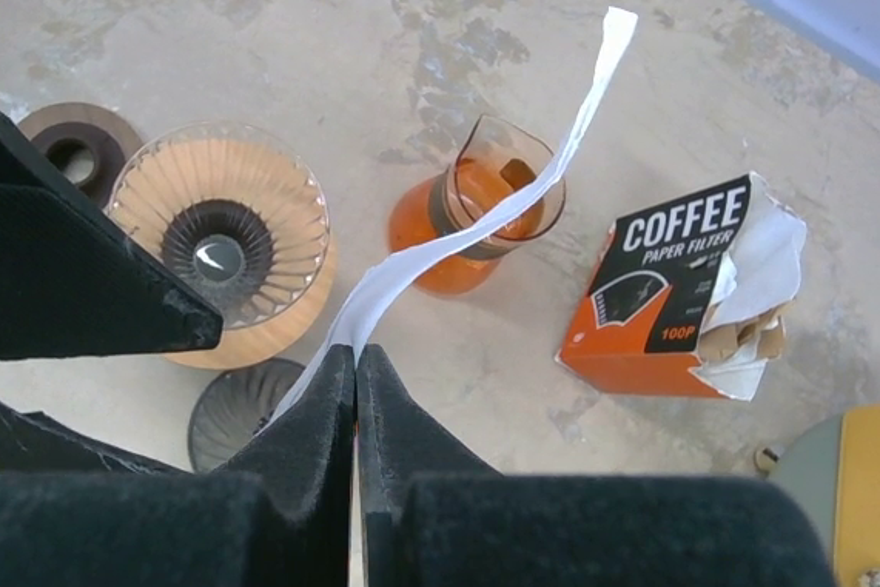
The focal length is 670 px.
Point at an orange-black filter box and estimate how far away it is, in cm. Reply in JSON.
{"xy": [678, 327], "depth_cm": 41.4}
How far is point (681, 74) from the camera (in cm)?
60.5
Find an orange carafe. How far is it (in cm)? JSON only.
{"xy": [501, 161], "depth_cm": 44.2}
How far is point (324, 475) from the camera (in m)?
0.078
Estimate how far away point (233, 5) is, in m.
0.526
